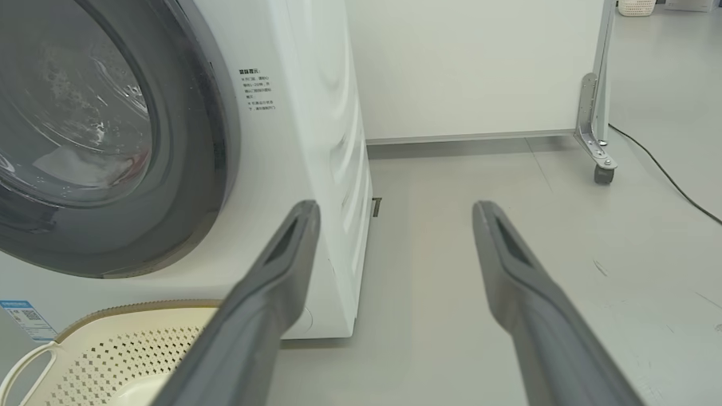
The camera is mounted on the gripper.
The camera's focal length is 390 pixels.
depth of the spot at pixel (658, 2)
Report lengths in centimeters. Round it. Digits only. 245
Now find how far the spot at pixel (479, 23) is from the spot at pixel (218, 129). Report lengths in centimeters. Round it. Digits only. 70
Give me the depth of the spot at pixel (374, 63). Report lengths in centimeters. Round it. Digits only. 94
